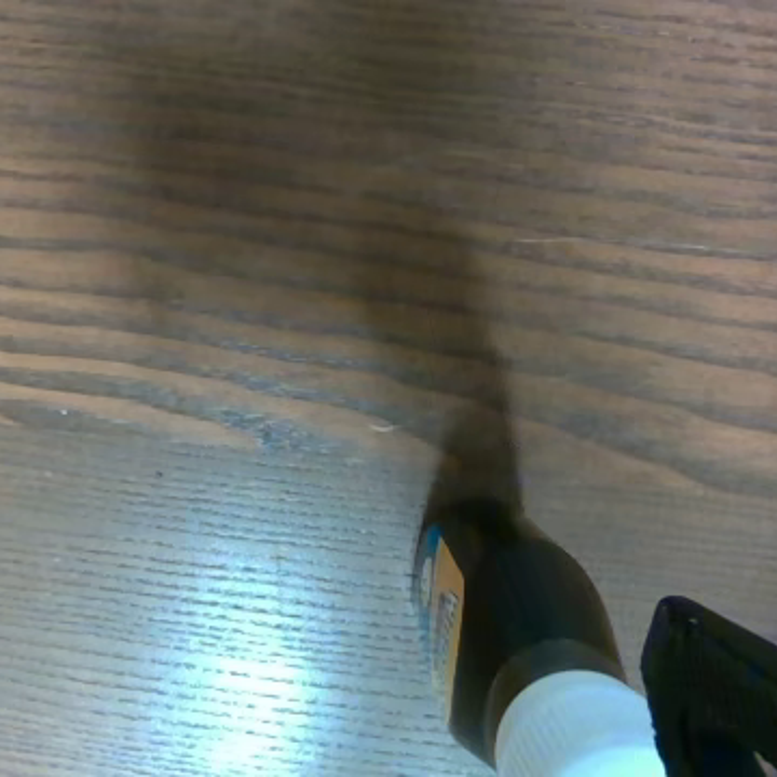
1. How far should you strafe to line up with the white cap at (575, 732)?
For the white cap at (575, 732): 4.3 centimeters right.
